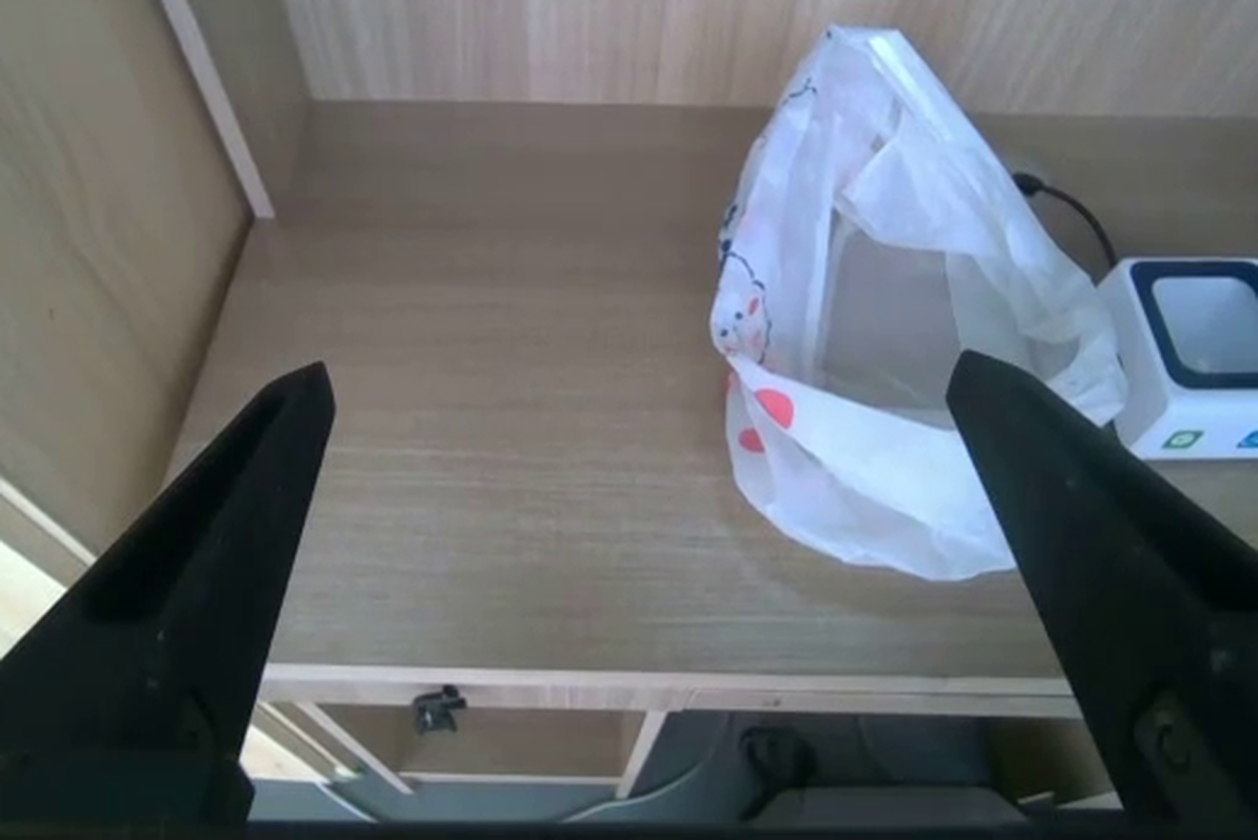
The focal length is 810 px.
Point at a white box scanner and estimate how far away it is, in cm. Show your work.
Pixel: (1227, 395)
Edge pixels: (1209, 259), (1221, 458)
Size in pixels = √((1221 - 1209)² + (458 - 259)²) = 199 px
True size ≈ 11.9 cm
Depth = focal length · true size / size in pixels = 810 · 11.9 / 199 = 48.4 cm
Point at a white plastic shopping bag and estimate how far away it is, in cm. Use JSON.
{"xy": [893, 267], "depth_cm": 56.1}
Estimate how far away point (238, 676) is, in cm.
9.4
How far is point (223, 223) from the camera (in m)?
0.556
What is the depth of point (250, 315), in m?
0.537
